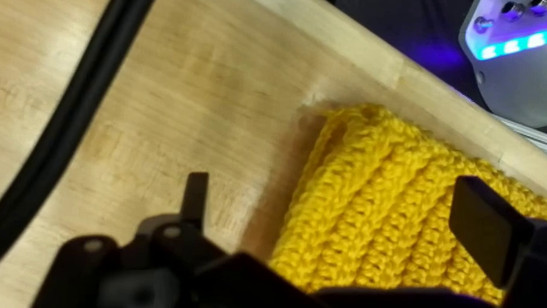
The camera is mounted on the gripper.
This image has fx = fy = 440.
> Is the ribbed cloth at (378,210) nearer to the point the photo was taken from than the point at (546,166)?
Yes.
> Please tell me the depth of the point at (481,66) as seen from the camera.
About 448 mm.
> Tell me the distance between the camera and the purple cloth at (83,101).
I don't see the purple cloth anywhere in the frame.
> From where this photo was taken, how far away is the point at (145,162)?
About 197 mm.
